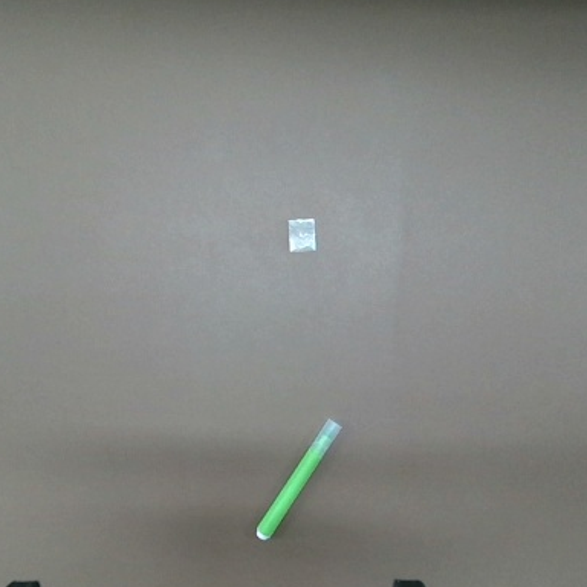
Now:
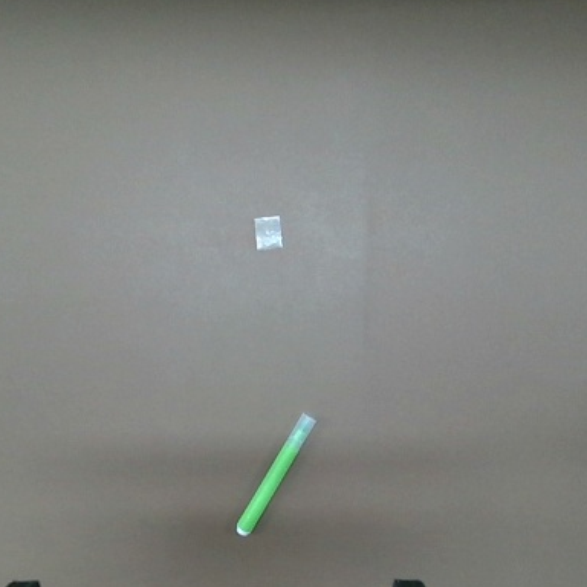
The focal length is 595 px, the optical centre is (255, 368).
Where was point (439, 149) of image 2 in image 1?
[478, 158]
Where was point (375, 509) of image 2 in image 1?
[396, 518]
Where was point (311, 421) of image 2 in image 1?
[336, 427]
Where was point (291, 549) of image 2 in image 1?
[309, 555]
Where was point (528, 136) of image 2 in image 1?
[568, 150]
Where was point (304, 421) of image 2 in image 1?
[330, 427]
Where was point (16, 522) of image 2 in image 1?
[32, 515]
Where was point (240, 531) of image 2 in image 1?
[260, 535]
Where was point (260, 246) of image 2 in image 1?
[293, 248]
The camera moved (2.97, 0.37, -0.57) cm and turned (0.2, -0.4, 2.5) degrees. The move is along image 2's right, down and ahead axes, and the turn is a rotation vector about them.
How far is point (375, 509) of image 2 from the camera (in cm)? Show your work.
Same point in image 1: (396, 518)
Lens distortion: small
Corrected for the turn = (396, 518) rotated by (-0.2, 0.4, -2.5) degrees = (407, 514)
Disparity in x = 407 − 375 = 32 px
Pixels from centre = 407 − 255 = 152 px
Depth = (focal length × move right − pixels from centre × move ahead) ÷ disparity = (595 × 2.97 − 152 × (-0.57)) ÷ 32 = (1767.15 − (-86.64)) ÷ 32 = 1853.79 ÷ 32 = 57.9 cm
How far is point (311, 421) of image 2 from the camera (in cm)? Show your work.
Same point in image 1: (336, 427)
Lens distortion: small
Corrected for the turn = (336, 427) rotated by (-0.2, 0.4, -2.5) degrees = (343, 425)
Disparity in x = 343 − 311 = 32 px
Pixels from centre = 343 − 255 = 88 px
Depth = (focal length × move right − pixels from centre × move ahead) ÷ disparity = (595 × 2.97 − 88 × (-0.57)) ÷ 32 = (1767.15 − (-50.16)) ÷ 32 = 1817.31 ÷ 32 = 56.8 cm
